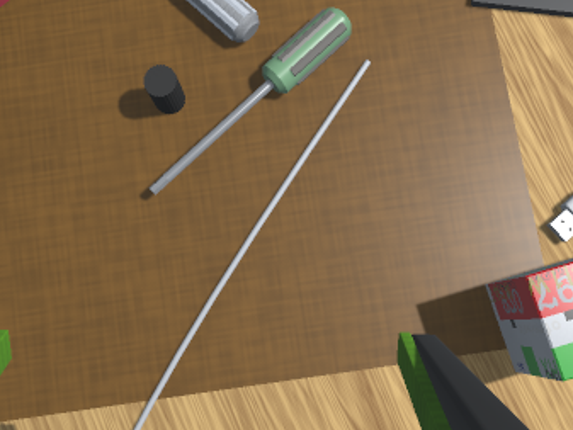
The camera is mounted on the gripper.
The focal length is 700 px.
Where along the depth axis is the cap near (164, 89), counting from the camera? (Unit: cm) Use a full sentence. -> Judging by eye, the cap near (164, 89) is 34.7 cm from the camera.
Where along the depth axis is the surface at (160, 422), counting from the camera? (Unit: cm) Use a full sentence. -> Judging by eye, the surface at (160, 422) is 35.1 cm from the camera.
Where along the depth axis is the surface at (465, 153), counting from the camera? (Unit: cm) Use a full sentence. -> Judging by eye, the surface at (465, 153) is 37.1 cm from the camera.
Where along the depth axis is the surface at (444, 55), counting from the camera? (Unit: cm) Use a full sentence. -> Judging by eye, the surface at (444, 55) is 38.0 cm from the camera.
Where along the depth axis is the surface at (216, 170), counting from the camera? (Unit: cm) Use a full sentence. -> Judging by eye, the surface at (216, 170) is 37.1 cm from the camera.
